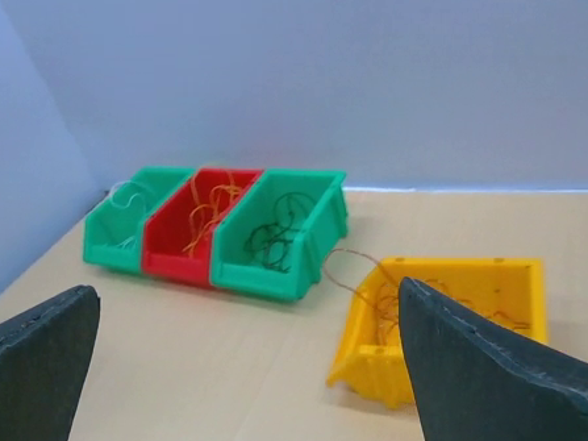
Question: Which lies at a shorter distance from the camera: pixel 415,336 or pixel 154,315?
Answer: Pixel 415,336

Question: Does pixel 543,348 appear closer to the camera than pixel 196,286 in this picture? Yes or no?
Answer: Yes

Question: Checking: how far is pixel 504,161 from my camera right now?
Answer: Approximately 0.667 meters

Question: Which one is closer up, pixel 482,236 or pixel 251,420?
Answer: Pixel 251,420

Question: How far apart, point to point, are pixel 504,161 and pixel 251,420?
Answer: Approximately 0.440 meters

